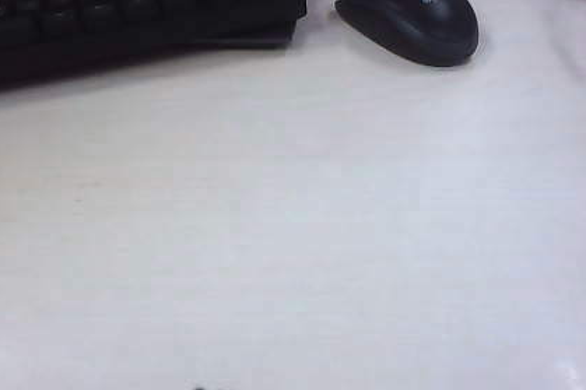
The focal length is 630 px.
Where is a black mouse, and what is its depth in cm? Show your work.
Location: (420, 17)
Edge pixels: (347, 20), (477, 20)
Apparent span = 477 - 347 = 130 px
Actual span ≈ 8.7 cm
Distance from the camera = focal length × actual span / apparent span = 630 × 8.7 / 130 = 42.2 cm
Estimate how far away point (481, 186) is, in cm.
30.6
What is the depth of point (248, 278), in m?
0.27
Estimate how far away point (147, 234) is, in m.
0.29
